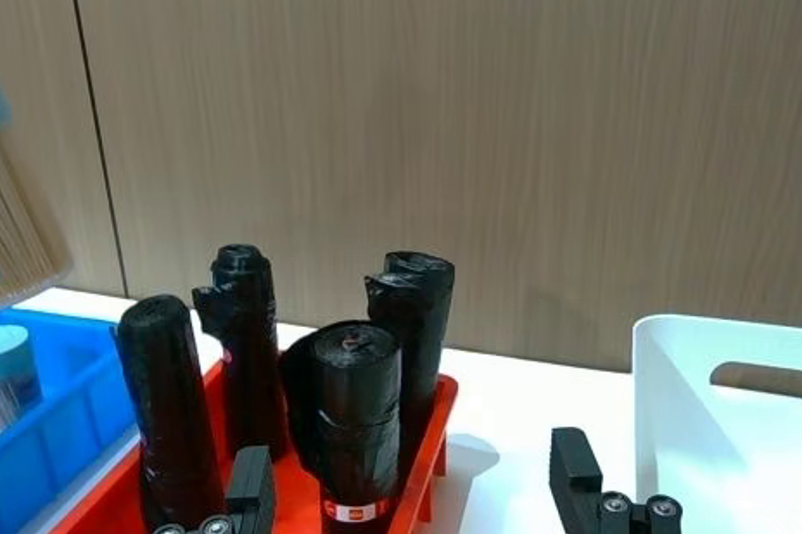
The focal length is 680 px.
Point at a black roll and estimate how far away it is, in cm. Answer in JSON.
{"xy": [178, 472], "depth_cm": 38.4}
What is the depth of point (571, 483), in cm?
14.3
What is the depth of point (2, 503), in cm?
42.0
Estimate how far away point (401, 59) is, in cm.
57.5
